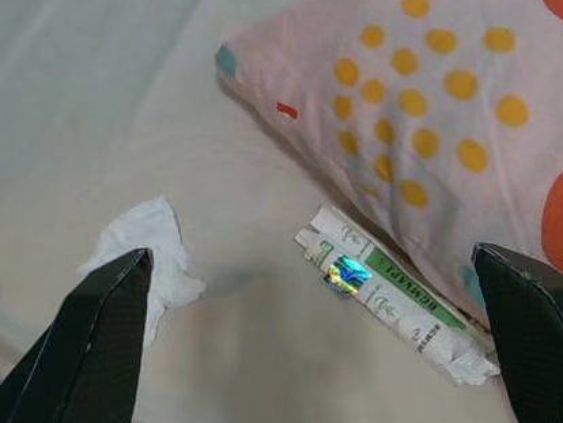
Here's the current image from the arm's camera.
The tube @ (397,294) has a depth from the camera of 33.7 cm.
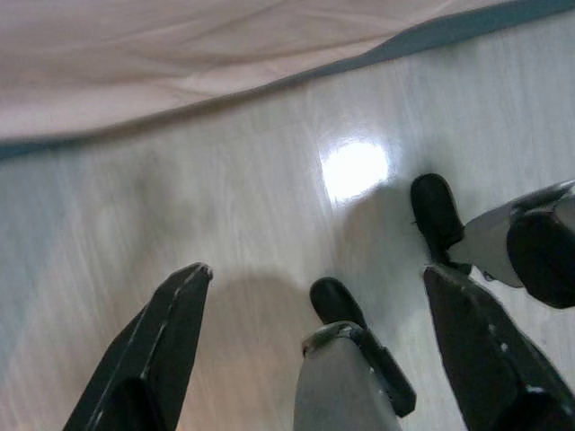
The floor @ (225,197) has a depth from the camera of 62.0 cm.
